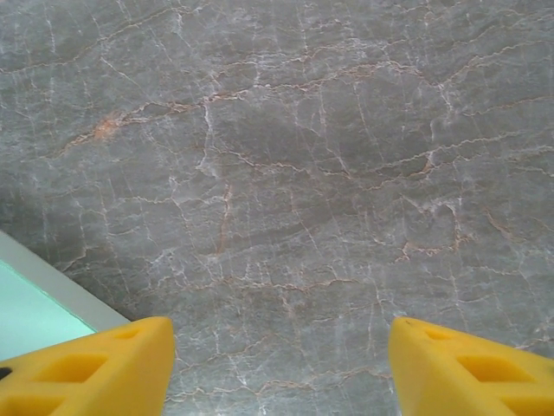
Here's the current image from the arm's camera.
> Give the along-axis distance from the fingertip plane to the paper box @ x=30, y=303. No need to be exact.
About 3 in along the axis.
